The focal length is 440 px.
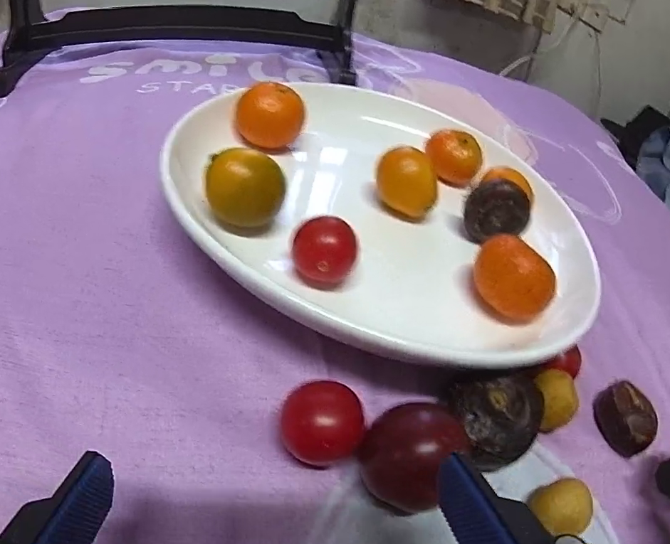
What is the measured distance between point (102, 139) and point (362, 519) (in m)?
0.272

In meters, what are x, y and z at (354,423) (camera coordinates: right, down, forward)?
(0.007, 0.049, 0.137)

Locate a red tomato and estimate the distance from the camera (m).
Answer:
[322,422], 0.133 m

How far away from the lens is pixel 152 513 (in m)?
0.117

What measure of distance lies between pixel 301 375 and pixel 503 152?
9.60 inches

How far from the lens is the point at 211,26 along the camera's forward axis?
39.3cm

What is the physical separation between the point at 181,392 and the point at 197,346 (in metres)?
0.022

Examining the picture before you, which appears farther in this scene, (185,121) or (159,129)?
(159,129)

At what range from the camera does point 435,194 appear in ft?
0.801

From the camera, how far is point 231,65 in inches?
15.36

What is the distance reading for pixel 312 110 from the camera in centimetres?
30.9

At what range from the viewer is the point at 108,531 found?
0.353 ft

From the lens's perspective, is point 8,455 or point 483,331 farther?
point 483,331

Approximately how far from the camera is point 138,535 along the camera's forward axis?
110mm

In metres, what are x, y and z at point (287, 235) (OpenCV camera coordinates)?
(-0.024, -0.018, 0.218)

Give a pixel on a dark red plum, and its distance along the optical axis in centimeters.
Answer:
(406, 456), 12.4 centimeters

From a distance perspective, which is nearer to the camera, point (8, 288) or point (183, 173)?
point (8, 288)

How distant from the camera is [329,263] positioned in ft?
0.601

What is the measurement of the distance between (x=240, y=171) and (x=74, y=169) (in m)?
0.123
